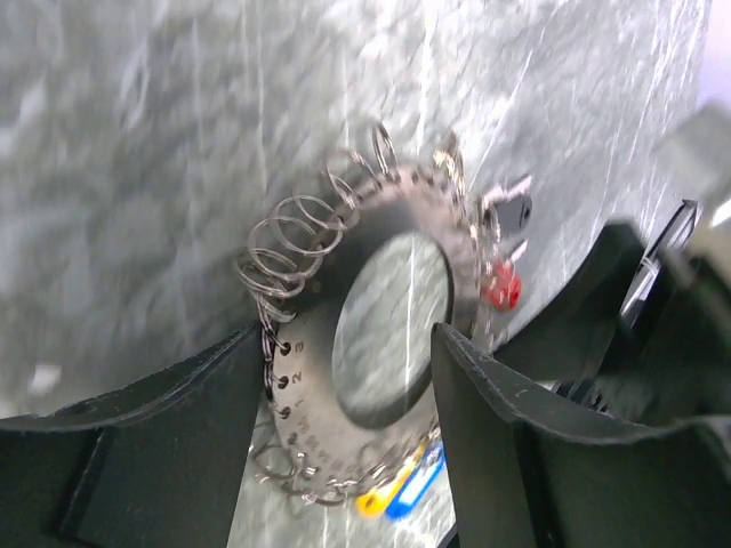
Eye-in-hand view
Q: Can you confirm the blue tag near (425, 474) lies to the right of the end effector? Answer yes or no.
A: Yes.
Q: Please report the distance between the lens and the blue tag near (425, 474). (in mm) Tell me briefly.
A: The camera is separated from the blue tag near (425, 474) by 245 millimetres.
